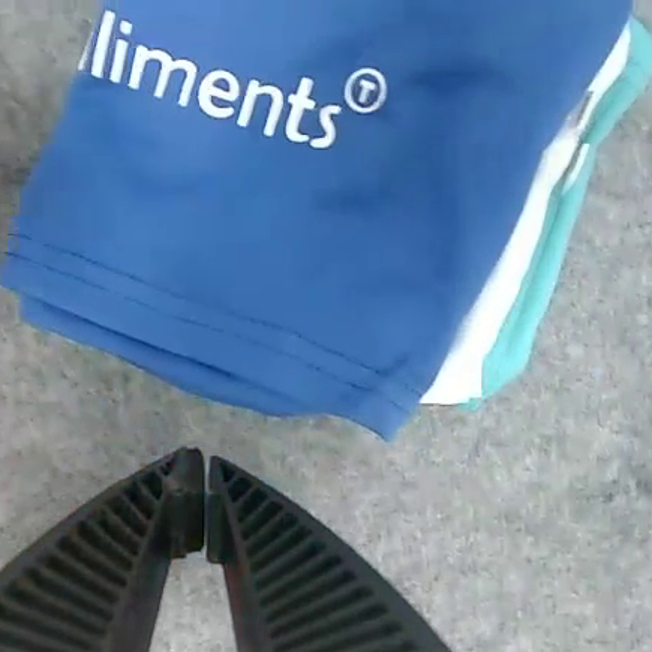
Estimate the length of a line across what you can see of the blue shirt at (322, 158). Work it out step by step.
True size ≈ 17.4 cm
Edge pixels: (83, 55), (561, 261)
Size in pixels = √((561 - 83)² + (261 - 55)²) = 520 px
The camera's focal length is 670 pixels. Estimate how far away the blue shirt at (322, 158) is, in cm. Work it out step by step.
Depth = focal length · true size / size in pixels = 670 · 17.4 / 520 = 22.4 cm
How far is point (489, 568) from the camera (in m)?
0.295
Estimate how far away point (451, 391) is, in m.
0.215
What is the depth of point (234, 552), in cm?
10.6
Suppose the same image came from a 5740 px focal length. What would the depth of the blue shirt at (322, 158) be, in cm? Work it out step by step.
Depth = focal length · true size / size in pixels = 5740 · 17.4 / 520 = 192.1 cm
